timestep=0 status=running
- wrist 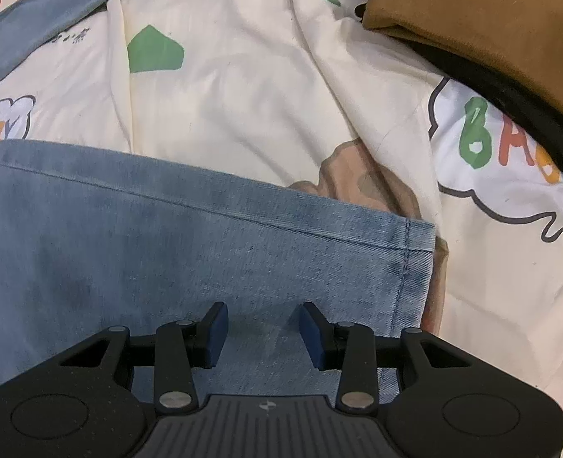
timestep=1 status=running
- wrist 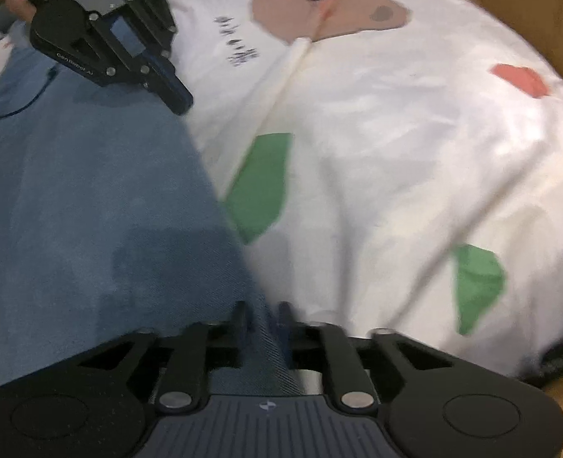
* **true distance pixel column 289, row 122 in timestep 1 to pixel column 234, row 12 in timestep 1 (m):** 0.18
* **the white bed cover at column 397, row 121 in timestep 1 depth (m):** 0.21
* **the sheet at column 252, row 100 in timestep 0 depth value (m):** 0.19
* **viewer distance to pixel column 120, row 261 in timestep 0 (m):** 0.17
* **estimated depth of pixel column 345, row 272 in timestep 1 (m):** 0.17
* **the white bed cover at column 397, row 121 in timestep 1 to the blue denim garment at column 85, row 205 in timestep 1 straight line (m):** 0.24
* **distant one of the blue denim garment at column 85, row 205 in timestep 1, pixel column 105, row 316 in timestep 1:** blue denim garment at column 85, row 205 in timestep 1
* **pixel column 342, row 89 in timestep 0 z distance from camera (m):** 0.18
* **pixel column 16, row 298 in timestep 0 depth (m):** 0.17
